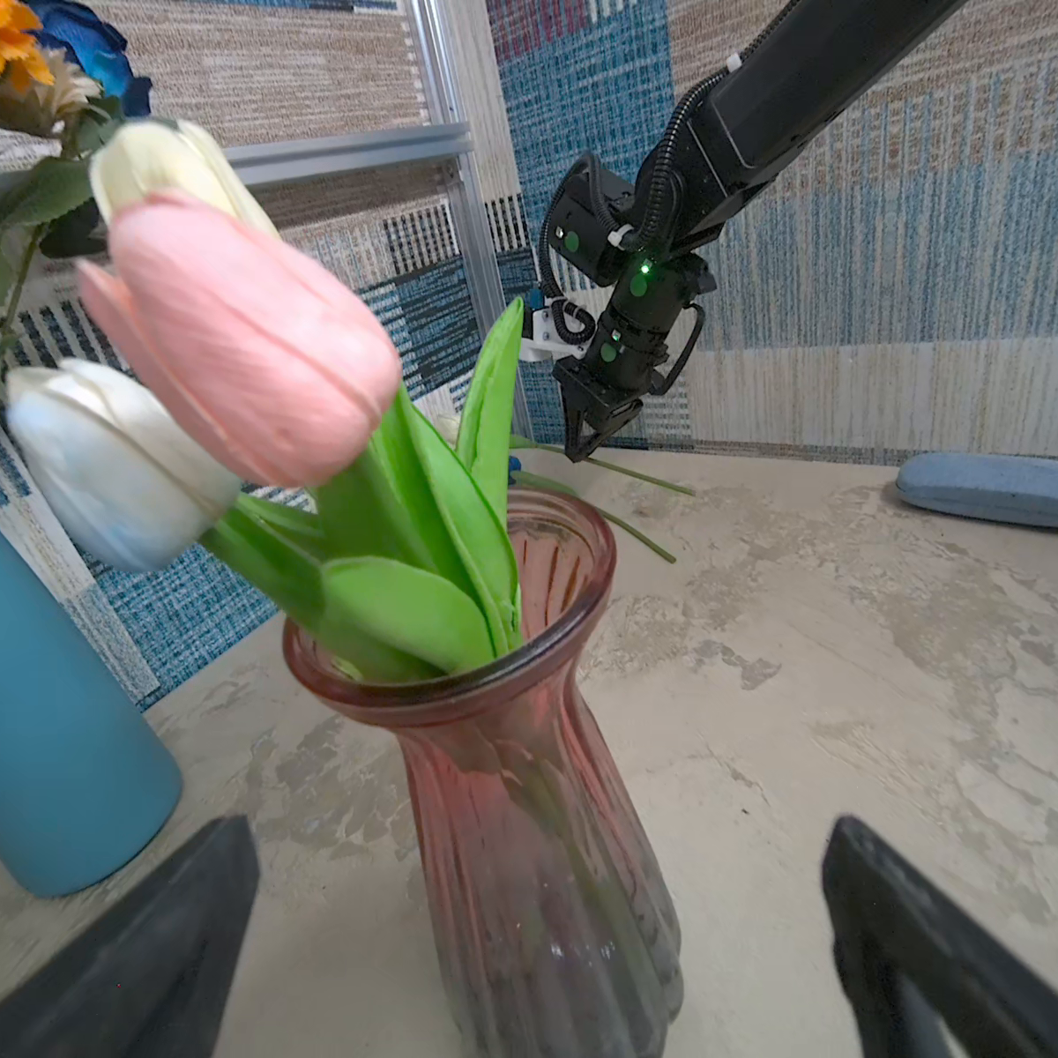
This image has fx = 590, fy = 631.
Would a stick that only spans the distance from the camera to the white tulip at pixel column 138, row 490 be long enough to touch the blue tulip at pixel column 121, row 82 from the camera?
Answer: no
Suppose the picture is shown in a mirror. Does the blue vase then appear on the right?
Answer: yes
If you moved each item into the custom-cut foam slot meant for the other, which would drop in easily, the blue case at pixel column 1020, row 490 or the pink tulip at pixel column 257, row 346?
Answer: the pink tulip
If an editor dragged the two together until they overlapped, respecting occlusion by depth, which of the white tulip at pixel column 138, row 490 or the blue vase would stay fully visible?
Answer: the white tulip
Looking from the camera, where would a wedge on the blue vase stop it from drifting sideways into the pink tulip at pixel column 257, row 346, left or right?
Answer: right
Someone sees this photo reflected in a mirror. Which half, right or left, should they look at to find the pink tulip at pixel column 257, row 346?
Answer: right
